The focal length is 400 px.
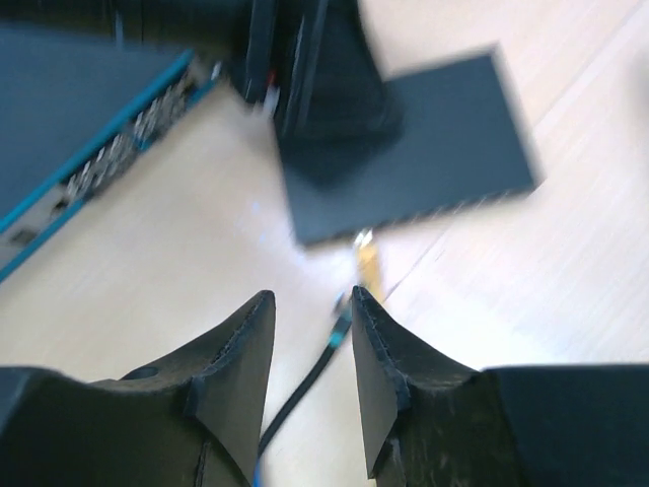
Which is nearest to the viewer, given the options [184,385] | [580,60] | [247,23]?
[184,385]

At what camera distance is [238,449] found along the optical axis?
85 mm

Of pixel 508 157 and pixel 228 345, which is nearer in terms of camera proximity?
pixel 228 345

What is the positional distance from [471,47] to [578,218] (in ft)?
0.463

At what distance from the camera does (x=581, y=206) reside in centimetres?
25.3

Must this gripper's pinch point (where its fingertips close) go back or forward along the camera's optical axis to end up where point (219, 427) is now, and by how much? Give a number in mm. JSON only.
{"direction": "back", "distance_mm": 78}

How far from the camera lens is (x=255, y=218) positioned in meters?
0.287

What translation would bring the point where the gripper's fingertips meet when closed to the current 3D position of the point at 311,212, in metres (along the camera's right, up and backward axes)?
(-0.004, 0.041, -0.107)

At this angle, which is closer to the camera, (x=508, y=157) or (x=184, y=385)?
(x=184, y=385)

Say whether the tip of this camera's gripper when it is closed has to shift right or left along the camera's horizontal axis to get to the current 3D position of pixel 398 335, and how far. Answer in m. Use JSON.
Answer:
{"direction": "right", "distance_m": 0.022}

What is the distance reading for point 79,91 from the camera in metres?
0.277

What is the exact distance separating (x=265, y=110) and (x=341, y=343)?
18.0 cm

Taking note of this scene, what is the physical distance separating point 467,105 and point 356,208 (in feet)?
0.317

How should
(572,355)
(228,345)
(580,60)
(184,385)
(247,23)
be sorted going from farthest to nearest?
(580,60), (572,355), (247,23), (228,345), (184,385)

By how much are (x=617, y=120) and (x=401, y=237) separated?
6.33 inches

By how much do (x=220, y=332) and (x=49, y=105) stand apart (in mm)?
274

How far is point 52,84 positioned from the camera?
281mm

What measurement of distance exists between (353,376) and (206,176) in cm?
17.8

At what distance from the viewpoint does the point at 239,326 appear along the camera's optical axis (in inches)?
4.10

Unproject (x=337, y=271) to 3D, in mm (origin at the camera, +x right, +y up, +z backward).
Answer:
(7, -17, -271)

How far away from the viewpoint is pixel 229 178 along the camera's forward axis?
296 millimetres

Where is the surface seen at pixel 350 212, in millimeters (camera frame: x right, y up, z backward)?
(15, 21, -252)

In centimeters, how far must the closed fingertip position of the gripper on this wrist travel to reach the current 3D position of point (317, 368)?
12.2

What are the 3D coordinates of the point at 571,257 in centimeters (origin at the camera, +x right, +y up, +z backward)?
(15.3, -0.7, -24.9)

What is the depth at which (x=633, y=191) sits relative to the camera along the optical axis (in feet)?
0.821

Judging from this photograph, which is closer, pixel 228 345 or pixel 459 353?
pixel 228 345

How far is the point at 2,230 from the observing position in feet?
0.883
